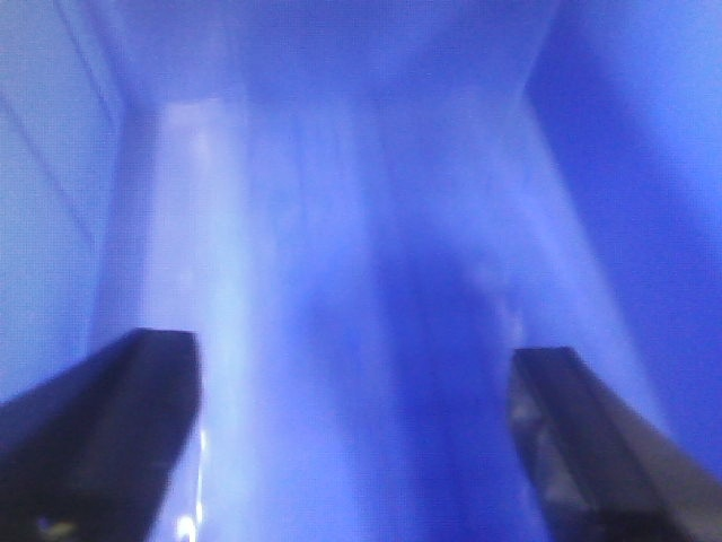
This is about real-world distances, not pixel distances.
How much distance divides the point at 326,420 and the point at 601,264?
18.9 centimetres

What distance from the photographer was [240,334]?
0.319 metres

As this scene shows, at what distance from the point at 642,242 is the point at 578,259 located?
51 millimetres

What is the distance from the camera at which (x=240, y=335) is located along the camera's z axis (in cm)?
31.9

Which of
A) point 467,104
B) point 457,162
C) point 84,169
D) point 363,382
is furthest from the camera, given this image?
point 467,104

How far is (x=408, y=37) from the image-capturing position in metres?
0.379

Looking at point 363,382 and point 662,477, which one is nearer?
point 662,477

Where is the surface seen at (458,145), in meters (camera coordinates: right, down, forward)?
(0.081, -0.074, 0.404)

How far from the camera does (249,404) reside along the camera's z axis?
0.297 meters

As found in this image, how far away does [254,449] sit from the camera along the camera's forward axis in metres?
0.284

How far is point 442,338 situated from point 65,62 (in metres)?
0.268

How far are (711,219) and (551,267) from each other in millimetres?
105

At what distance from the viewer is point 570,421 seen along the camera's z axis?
0.279ft

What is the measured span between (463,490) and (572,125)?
0.234 m

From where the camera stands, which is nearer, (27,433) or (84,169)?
(27,433)

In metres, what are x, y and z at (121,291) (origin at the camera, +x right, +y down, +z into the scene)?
(-0.134, 0.027, 0.331)

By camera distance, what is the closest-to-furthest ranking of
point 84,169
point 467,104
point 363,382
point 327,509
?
point 327,509, point 363,382, point 84,169, point 467,104

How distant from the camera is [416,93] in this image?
0.416 metres

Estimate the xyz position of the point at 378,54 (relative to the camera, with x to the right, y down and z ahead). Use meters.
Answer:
(0.022, -0.133, 0.386)

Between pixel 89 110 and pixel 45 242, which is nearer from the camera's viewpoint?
pixel 45 242

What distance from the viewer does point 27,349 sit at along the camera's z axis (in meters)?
0.253

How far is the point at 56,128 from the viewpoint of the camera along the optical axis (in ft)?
0.981

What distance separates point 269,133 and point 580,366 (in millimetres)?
338
